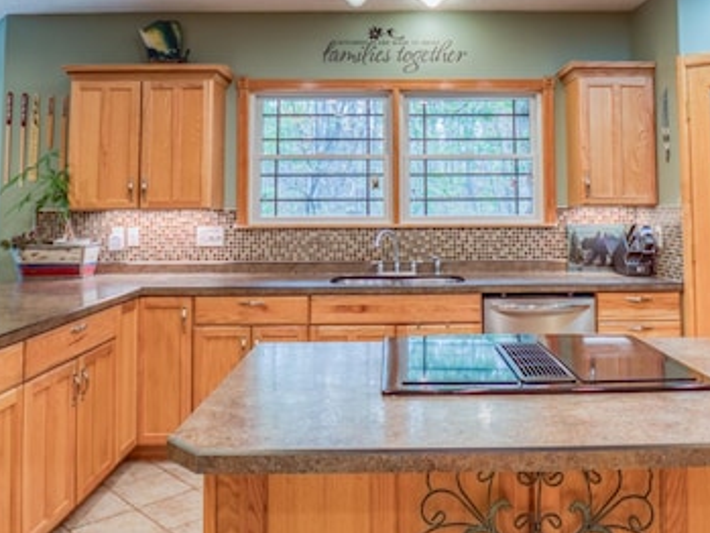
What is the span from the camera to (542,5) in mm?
3947

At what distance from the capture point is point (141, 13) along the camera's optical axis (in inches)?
166

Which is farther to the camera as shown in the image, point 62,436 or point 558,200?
point 558,200

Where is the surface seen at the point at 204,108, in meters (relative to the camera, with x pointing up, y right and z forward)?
(0.96, -0.90, 3.93)

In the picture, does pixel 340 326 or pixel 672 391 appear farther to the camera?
pixel 340 326

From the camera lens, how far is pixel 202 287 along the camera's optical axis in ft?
11.6

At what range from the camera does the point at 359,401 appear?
1370mm

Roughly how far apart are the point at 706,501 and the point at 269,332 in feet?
8.26

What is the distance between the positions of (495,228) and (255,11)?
2.10m

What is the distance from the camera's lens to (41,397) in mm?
2594

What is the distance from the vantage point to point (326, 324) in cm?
351

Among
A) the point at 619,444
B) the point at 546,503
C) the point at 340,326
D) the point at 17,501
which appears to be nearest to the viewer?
the point at 619,444

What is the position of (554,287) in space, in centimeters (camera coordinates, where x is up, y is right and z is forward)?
(-11, 107, 341)

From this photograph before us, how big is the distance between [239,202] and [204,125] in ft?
1.80

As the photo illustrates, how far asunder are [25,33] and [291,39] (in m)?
1.73

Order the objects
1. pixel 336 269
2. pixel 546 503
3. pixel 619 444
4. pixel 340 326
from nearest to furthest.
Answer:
pixel 619 444
pixel 546 503
pixel 340 326
pixel 336 269

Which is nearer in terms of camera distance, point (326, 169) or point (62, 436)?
point (62, 436)

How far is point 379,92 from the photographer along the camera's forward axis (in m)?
4.21

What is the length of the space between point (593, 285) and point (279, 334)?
1704mm

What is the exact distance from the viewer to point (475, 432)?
116cm

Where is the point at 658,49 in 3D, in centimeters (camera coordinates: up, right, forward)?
(129, 181, 368)

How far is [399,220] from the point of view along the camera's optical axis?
4.18 meters

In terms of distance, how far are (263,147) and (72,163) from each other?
115cm
